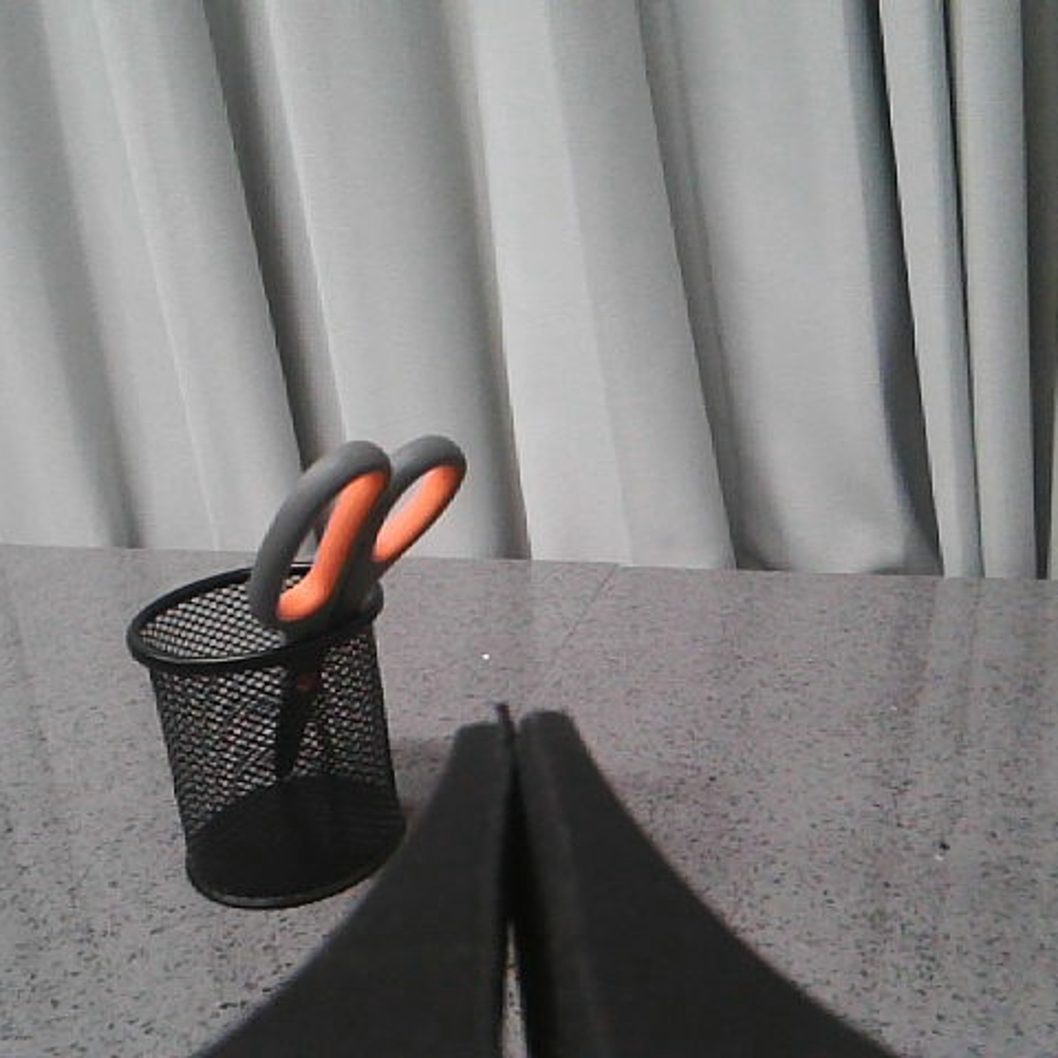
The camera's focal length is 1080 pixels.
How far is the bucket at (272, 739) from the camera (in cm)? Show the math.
Real size ≈ 7.5 cm
Opposite edges: (167, 747), (386, 725)
Size in the image = √((386 - 167)² + (747 - 725)²) = 220 px
Depth = focal length · real size / size in the image = 1080 · 7.5 / 220 = 36.8 cm
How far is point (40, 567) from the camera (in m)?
0.754
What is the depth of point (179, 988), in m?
0.344
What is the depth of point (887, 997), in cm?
31.3
